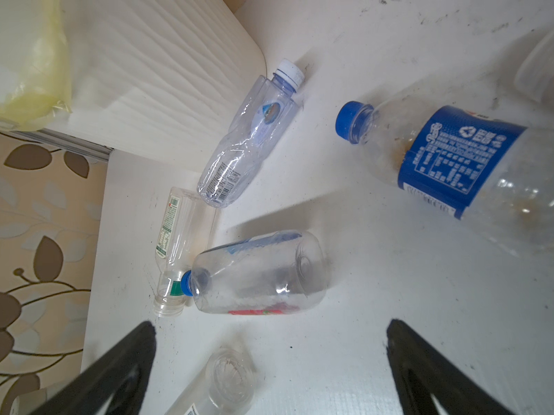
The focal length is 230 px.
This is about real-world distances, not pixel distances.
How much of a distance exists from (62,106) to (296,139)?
220mm

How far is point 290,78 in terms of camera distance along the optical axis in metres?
0.254

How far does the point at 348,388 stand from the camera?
0.198 metres

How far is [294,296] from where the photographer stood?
186 mm

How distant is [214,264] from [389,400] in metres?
0.173

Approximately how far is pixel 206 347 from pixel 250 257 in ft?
0.578

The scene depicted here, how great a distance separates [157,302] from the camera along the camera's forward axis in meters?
0.312

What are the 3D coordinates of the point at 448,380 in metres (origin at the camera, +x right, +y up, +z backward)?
(0.047, -0.045, -0.067)

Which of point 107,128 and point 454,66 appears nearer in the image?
point 454,66

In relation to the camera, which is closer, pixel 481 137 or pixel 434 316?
pixel 481 137

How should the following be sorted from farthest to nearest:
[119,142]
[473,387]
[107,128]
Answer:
[119,142] > [107,128] > [473,387]

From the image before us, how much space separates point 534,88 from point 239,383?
0.335 metres

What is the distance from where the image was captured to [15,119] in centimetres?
17.9

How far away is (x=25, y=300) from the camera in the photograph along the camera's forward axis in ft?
1.771

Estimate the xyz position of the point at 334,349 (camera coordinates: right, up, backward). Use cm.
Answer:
(5.0, -11.6, -20.9)

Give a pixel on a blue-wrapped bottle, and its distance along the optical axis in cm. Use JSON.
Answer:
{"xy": [463, 161], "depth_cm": 13.0}

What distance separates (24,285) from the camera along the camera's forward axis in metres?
0.545

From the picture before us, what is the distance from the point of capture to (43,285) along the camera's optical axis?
57.1 centimetres
